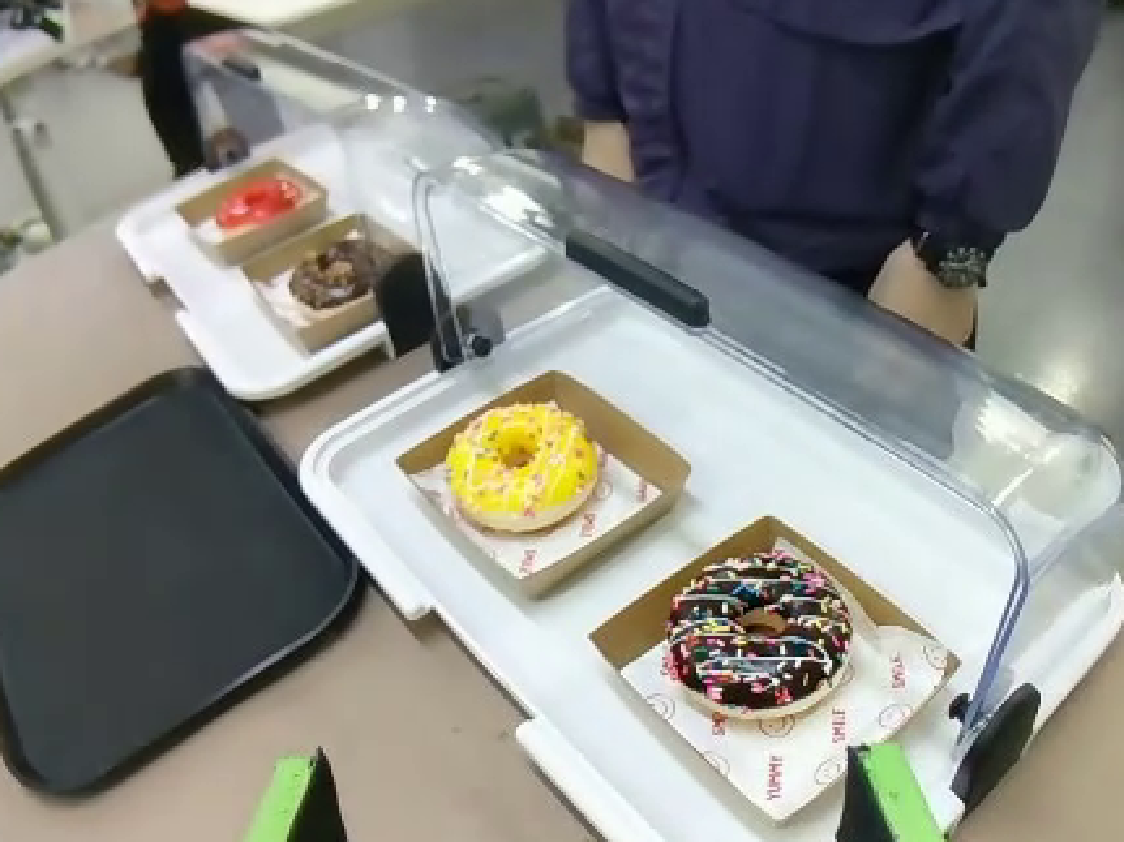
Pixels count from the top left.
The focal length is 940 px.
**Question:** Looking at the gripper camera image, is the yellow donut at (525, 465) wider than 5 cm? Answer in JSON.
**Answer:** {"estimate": true}

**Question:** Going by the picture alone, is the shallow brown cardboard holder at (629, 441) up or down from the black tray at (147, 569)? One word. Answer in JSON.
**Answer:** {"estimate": "up"}

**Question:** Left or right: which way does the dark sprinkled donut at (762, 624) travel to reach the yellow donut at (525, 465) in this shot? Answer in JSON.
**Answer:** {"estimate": "left"}

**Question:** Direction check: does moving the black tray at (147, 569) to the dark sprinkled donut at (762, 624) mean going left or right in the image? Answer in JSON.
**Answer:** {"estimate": "right"}

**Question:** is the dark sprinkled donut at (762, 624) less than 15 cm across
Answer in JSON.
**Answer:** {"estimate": true}

